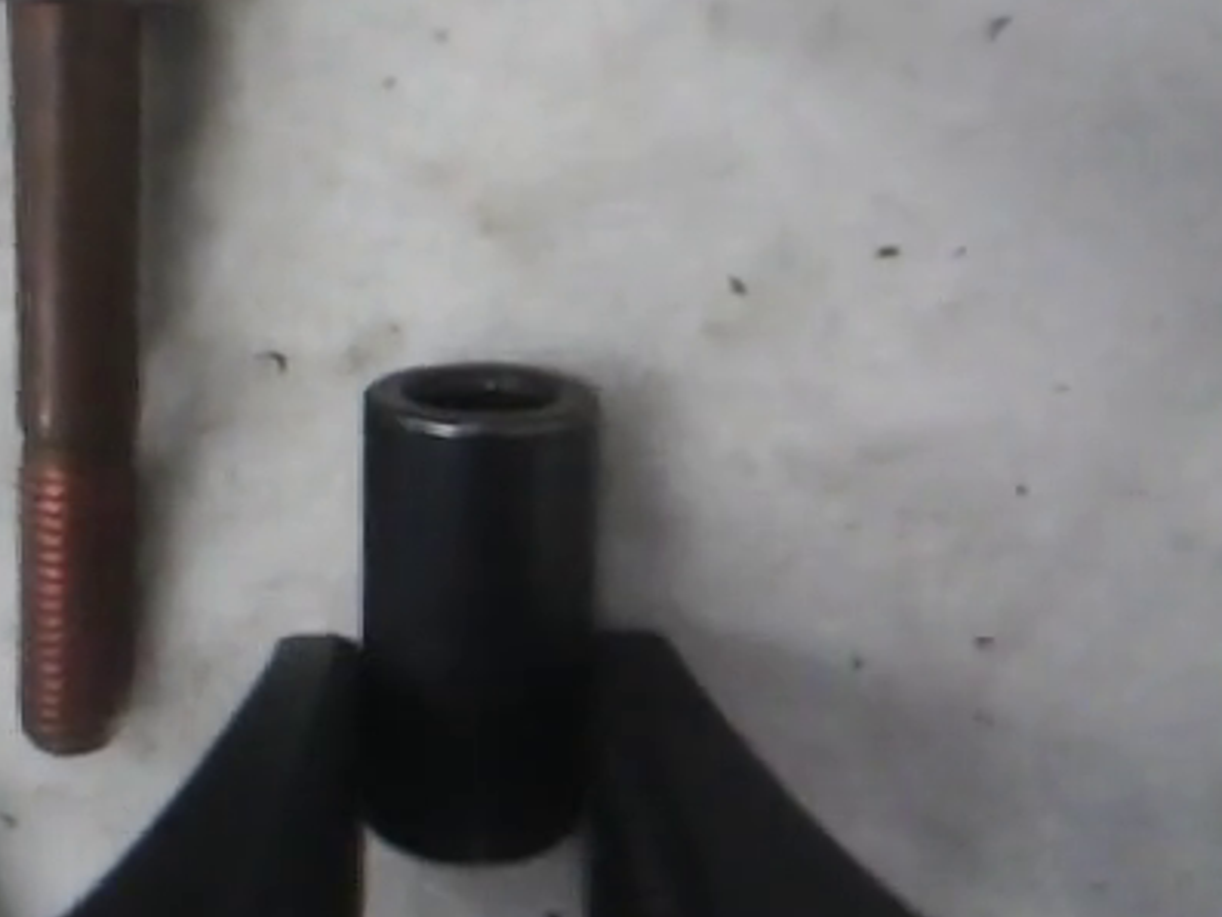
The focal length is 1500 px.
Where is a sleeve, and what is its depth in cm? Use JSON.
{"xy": [475, 530], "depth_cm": 10.4}
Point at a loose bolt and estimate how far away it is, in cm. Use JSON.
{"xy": [78, 312], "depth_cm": 11.8}
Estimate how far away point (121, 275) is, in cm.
11.9
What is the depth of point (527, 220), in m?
0.117
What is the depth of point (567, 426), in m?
0.105
